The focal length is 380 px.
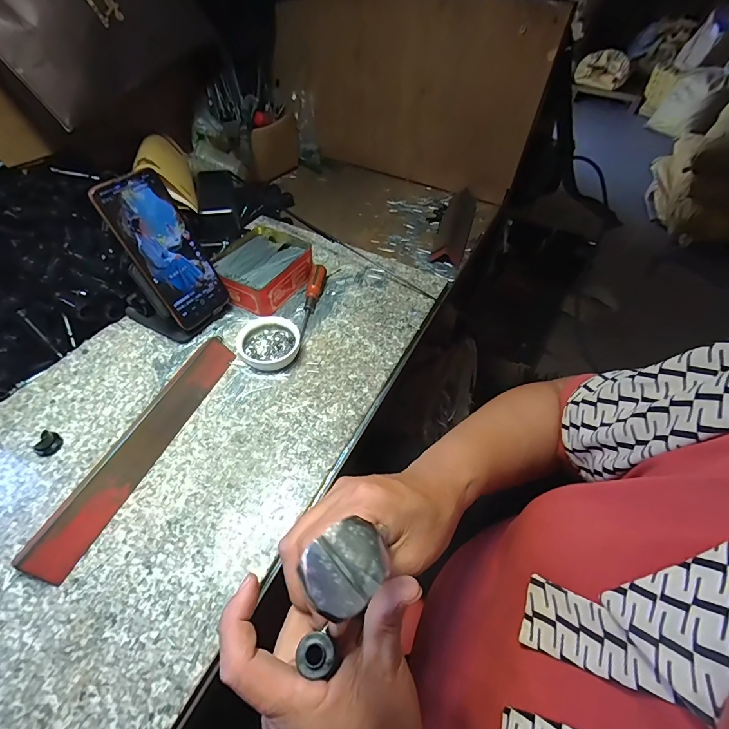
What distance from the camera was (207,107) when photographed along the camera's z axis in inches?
26.88

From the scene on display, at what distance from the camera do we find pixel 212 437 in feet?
1.29

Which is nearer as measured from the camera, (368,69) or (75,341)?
(75,341)

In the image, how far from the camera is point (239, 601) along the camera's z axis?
0.19m

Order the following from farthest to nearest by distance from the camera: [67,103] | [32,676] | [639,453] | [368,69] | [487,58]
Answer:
[368,69], [487,58], [67,103], [32,676], [639,453]

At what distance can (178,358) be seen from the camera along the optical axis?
458 mm

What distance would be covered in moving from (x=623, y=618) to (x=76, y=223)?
0.69 metres

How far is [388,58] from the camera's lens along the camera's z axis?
721 mm

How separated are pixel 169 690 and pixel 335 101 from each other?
1001mm

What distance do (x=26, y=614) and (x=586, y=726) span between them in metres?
0.39

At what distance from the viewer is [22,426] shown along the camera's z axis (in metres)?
0.40

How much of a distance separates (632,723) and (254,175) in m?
0.87

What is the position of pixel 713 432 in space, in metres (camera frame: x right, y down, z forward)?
(0.190, 0.037, 0.205)

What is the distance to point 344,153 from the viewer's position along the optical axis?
94.8 centimetres

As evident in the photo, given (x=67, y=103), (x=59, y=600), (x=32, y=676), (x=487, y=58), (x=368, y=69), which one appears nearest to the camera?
(x=32, y=676)

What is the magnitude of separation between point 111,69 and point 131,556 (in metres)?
0.60

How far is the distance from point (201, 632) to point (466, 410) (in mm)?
857

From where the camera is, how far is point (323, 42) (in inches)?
29.76

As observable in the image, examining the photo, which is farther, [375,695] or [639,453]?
[639,453]

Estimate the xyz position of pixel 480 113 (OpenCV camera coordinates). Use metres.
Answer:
(0.238, -0.515, 0.769)

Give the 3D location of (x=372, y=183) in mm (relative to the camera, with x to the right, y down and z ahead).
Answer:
(18, -395, 820)

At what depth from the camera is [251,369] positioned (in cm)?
44.8

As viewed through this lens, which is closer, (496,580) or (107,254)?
(496,580)
